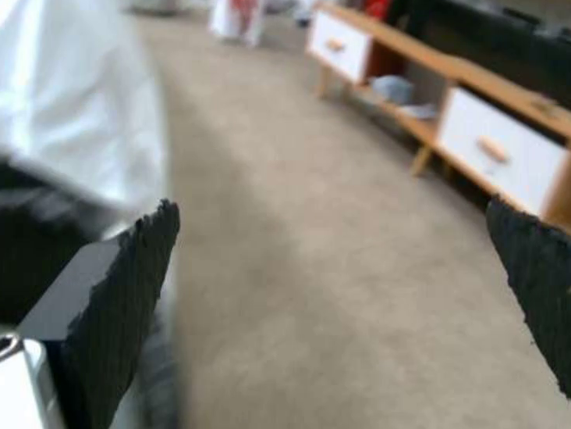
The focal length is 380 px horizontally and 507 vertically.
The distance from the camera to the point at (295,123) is 1.797 metres.
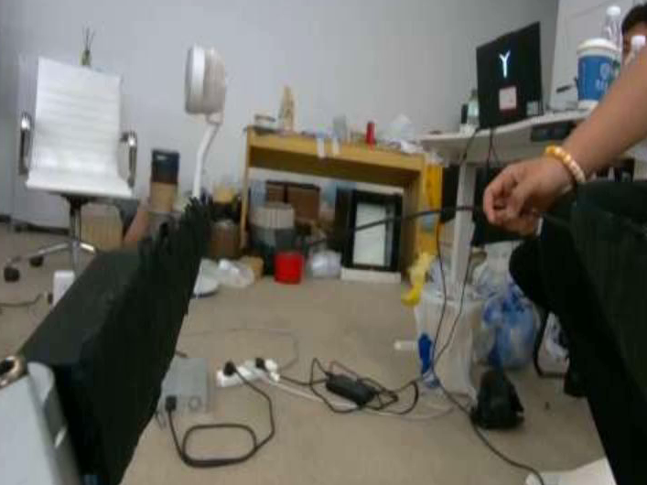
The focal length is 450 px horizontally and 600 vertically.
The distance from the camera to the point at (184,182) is 4.192 metres.
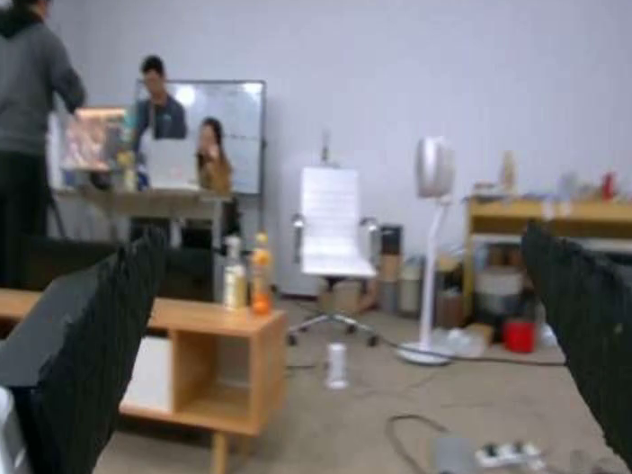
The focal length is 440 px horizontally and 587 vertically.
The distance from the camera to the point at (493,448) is 1.545 metres.
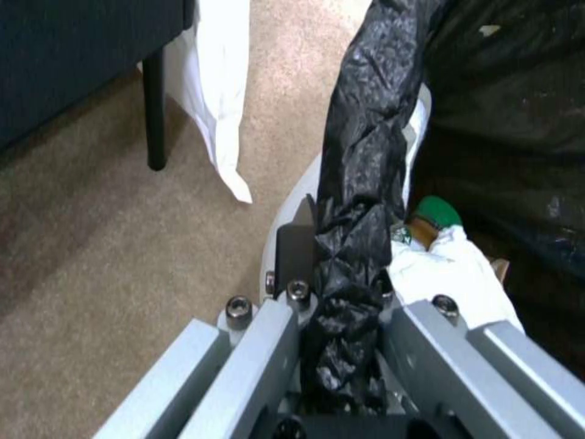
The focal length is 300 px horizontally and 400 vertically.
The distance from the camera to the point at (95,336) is 0.363 metres.
